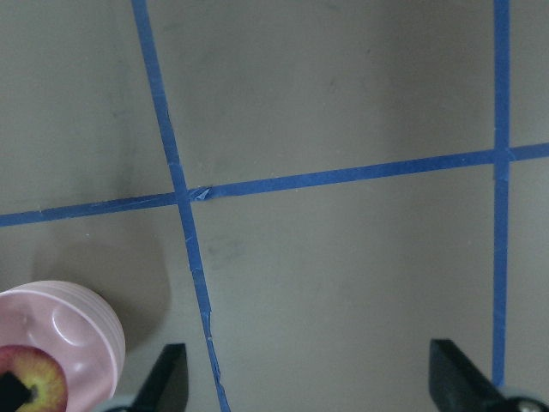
> What is the Euclidean distance from the gripper fingertips to the apple @ 33,366?
Approx. 8.9 inches.
